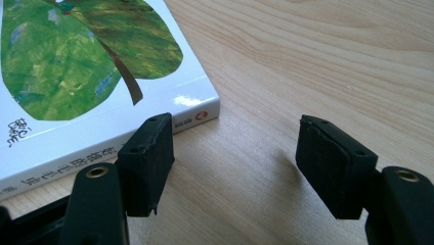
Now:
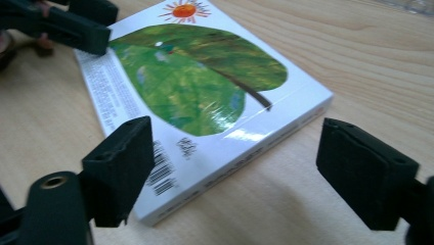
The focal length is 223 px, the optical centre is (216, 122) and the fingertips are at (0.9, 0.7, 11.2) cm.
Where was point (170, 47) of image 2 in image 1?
[70, 6]
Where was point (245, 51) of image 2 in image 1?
[148, 28]
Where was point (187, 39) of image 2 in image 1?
[94, 1]
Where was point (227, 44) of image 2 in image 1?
[134, 16]
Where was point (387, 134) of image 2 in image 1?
[316, 112]
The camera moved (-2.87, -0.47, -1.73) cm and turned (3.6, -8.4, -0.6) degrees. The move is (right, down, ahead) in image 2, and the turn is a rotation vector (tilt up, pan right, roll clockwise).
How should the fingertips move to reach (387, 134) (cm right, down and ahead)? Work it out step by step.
Same point in image 1: (316, 112)
Lens distortion: small
With the camera's turn undone = (316, 112) rotated by (-3.6, 8.4, 0.6) degrees = (358, 127)
Disparity in x = 358 - 387 = -29 px
Pixels from centre = 358 - 216 = 142 px
Depth = (focal length * move right - pixels from centre * move ahead) / disparity = (223 * (-2.87) - 142 * (-1.73)) / (-29) = (-640.01 - (-245.66)) / (-29) = -394.35 / (-29) = 13.6 cm
Right of the camera = (x - centre x) * depth / focal length = (387 - 216) * 13.6 / 223 = 10.4 cm
Down from the camera = (y - centre y) * depth / focal length = (134 - 122) * 13.6 / 223 = 0.7 cm
From the fingertips = (right, down, depth) - fingertips = (10.4, 0.7, 13.6) - (0.9, 0.7, 11.2) = (9.5, 0.0, 2.4) cm
Between the fingers? no
